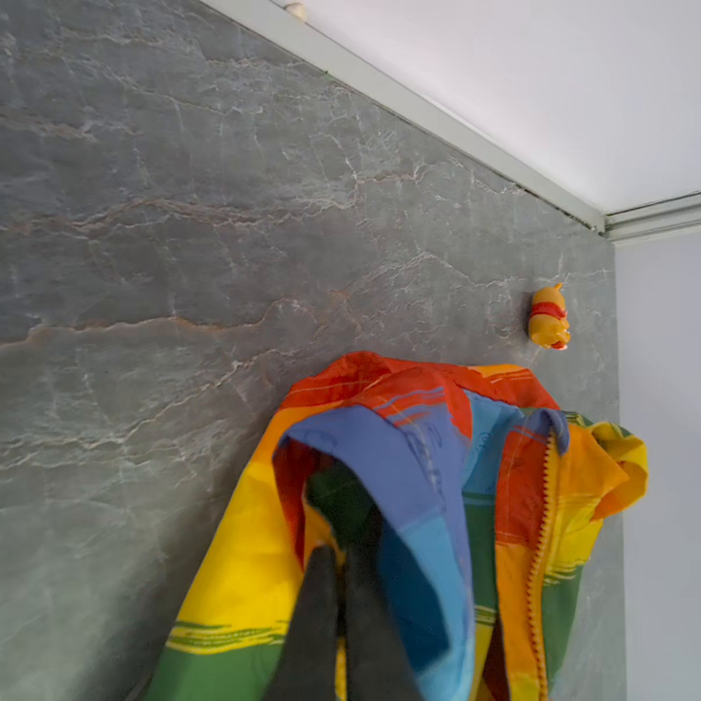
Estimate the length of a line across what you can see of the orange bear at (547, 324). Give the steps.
Actual size ≈ 4.9 cm
Edges: (541, 289), (552, 348)
Size in pixels = √((552 − 541)² + (348 − 289)²) = 60 px
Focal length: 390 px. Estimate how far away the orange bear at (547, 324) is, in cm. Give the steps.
Distance from the camera = focal length × actual size / size in pixels = 390 × 4.9 / 60 = 31.9 cm
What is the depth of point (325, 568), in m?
0.080
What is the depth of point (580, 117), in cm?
31.1
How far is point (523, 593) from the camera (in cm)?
18.6
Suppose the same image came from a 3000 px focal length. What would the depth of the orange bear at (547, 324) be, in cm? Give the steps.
Distance from the camera = focal length × actual size / size in pixels = 3000 × 4.9 / 60 = 245.0 cm
